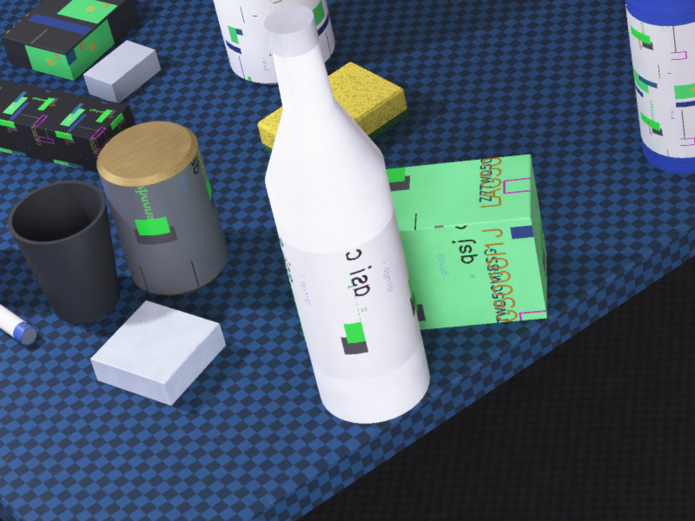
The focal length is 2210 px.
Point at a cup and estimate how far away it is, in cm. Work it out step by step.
Position in the image: (69, 248)
Edges: (52, 183), (73, 323)
Size in the image = √((73 - 52)² + (323 - 183)²) = 142 px
True size ≈ 10.3 cm
Depth = focal length · true size / size in the image = 2210 · 10.3 / 142 = 160.3 cm
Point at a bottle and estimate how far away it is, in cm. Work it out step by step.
Position in the image: (340, 239)
Edges: (276, 226), (392, 201)
Size in the image = √((392 - 276)² + (226 - 201)²) = 119 px
True size ≈ 7.4 cm
Depth = focal length · true size / size in the image = 2210 · 7.4 / 119 = 137.4 cm
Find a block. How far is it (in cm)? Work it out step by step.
Position in the image: (122, 71)
Edges: (93, 95), (151, 48)
Size in the image = √((151 - 93)² + (95 - 48)²) = 75 px
True size ≈ 6.1 cm
Depth = focal length · true size / size in the image = 2210 · 6.1 / 75 = 179.7 cm
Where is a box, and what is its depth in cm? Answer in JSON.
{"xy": [68, 35], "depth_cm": 185.9}
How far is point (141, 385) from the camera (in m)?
1.528
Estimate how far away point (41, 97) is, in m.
1.782
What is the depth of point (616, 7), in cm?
179.7
